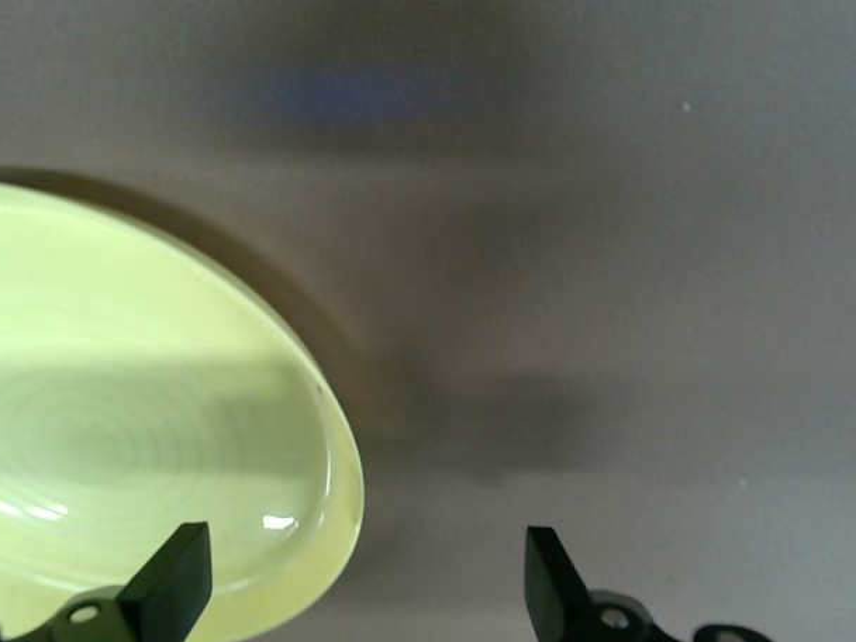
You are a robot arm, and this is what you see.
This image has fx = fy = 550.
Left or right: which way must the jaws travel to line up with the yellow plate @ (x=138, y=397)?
Hmm, left.
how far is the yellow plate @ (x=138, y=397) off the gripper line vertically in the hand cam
4.2 centimeters up.
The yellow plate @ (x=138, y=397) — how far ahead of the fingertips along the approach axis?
About 0.6 centimeters, forward only.
